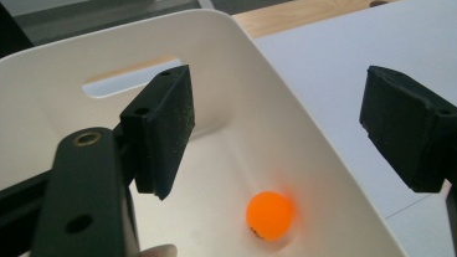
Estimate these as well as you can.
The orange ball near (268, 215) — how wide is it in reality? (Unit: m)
around 0.042 meters

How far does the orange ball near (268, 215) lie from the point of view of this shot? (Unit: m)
around 0.241 meters

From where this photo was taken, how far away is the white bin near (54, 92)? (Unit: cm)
around 21.0 centimeters

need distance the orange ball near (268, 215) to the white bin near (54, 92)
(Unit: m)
around 0.204 meters

